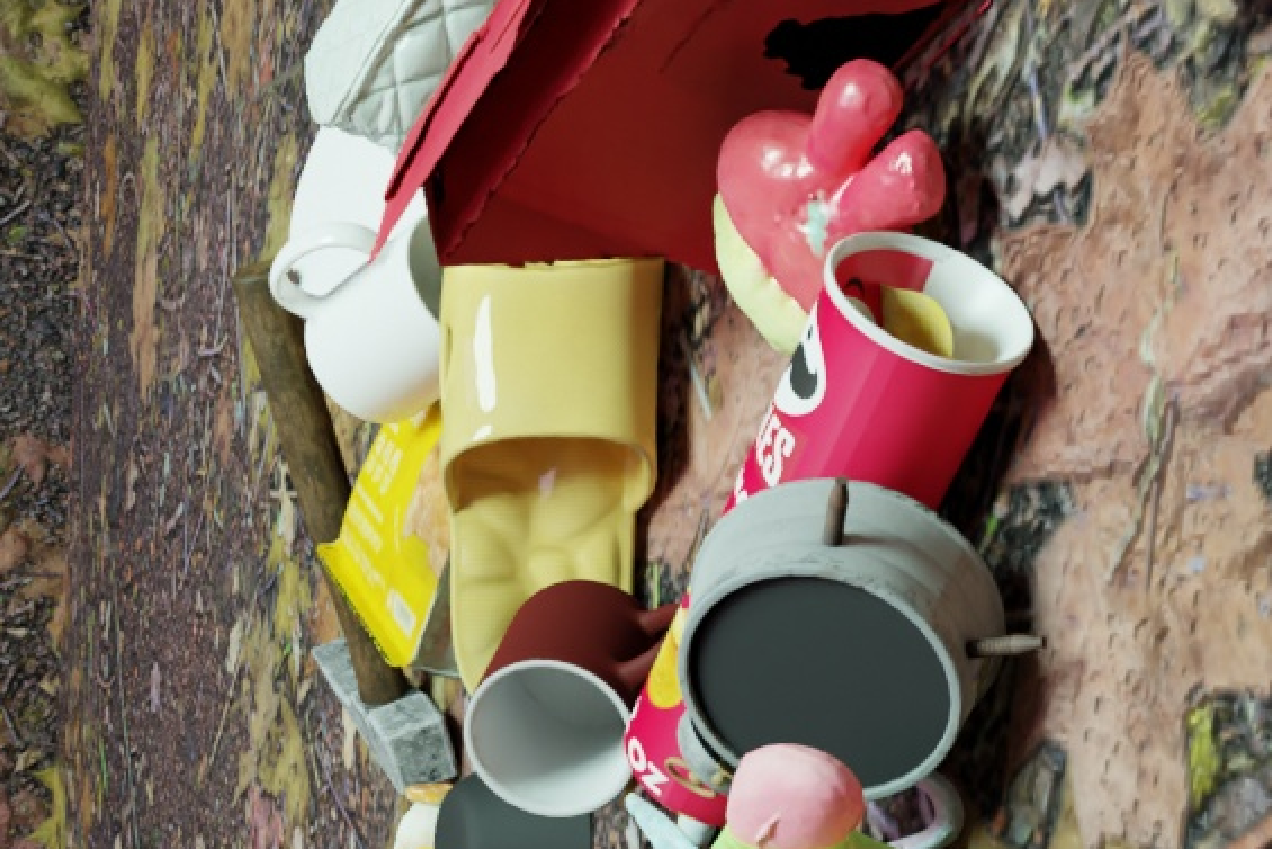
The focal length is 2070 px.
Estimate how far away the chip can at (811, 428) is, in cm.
71.9
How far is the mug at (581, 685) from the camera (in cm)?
86.8
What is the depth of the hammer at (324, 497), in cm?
119.8
